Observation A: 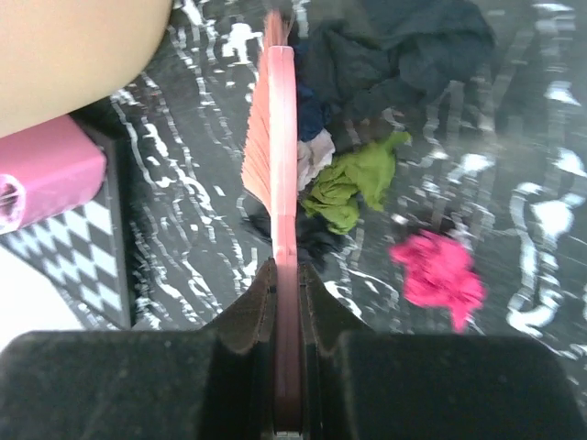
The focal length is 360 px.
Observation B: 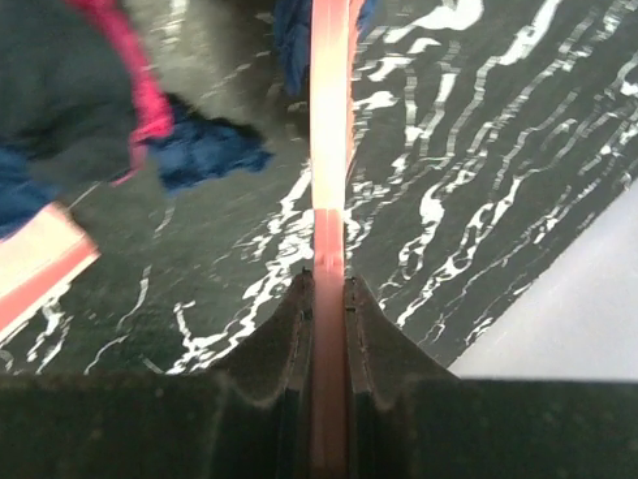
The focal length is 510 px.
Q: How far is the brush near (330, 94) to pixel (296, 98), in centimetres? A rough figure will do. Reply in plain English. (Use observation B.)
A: Looks like 12 centimeters.
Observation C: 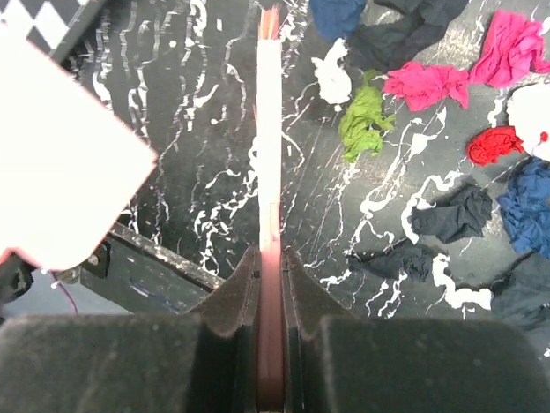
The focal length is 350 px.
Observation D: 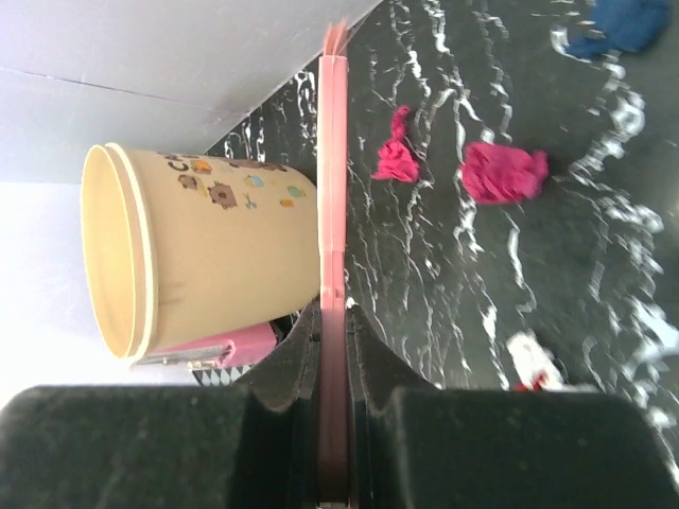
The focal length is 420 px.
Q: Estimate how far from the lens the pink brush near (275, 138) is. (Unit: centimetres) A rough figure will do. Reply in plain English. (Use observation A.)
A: Around 13 centimeters.
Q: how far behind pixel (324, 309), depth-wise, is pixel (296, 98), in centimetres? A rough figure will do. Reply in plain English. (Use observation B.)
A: It's 13 centimeters deeper.
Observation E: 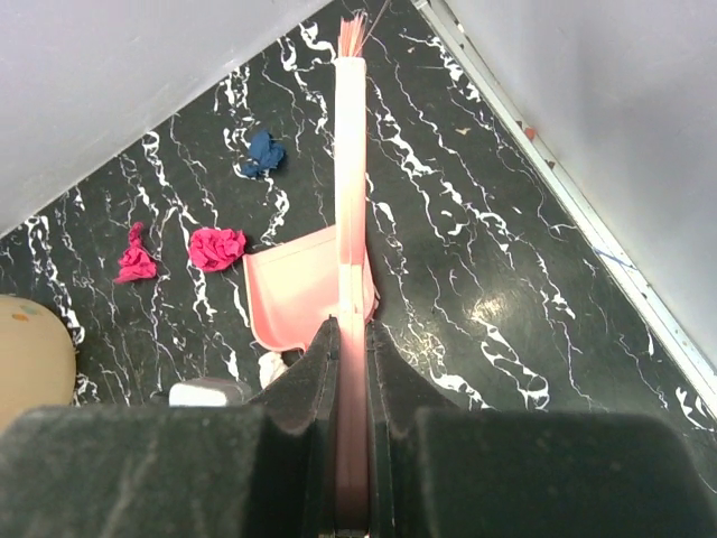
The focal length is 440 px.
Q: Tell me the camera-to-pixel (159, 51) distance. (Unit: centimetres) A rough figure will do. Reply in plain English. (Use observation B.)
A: Around 20 centimeters.
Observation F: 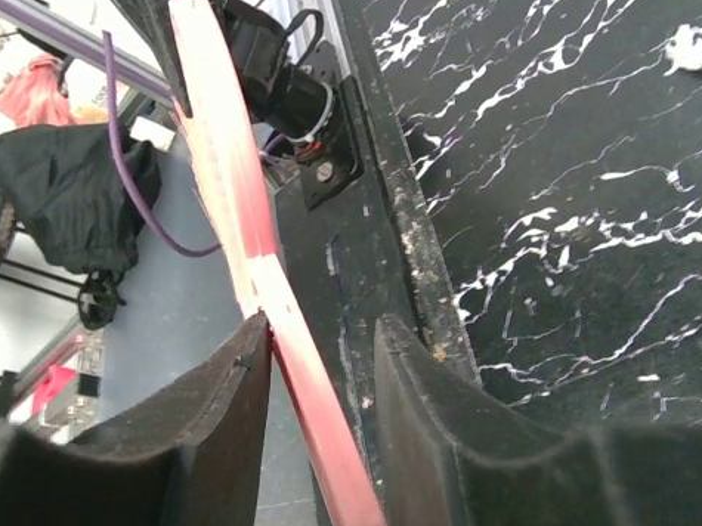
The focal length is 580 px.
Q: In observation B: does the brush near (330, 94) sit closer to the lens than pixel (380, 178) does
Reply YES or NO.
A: YES
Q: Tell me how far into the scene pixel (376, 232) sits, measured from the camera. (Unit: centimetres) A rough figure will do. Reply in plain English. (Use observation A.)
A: Around 24 centimeters.
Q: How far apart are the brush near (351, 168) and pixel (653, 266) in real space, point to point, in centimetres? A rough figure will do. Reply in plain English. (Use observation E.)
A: Around 34 centimeters.
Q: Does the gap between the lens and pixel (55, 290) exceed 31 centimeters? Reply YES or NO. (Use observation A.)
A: YES
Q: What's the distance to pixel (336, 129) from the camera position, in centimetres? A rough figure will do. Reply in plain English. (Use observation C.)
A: Approximately 33 centimeters.
